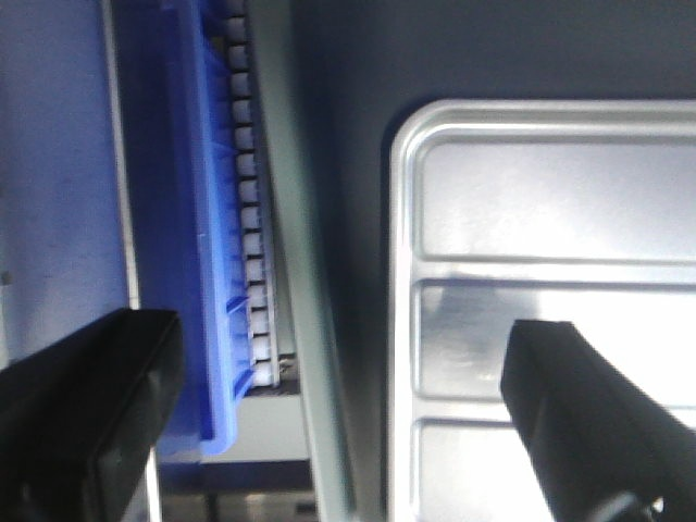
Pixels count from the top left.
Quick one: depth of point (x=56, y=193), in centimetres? 18.5 cm from the camera.
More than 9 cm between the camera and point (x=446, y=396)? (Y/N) Y
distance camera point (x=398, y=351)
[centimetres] Approximately 16.4 cm.
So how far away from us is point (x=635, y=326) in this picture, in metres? The depth is 0.156 m.
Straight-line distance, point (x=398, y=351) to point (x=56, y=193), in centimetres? 12.7 cm or so.
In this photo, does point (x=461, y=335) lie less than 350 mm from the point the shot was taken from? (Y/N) Y
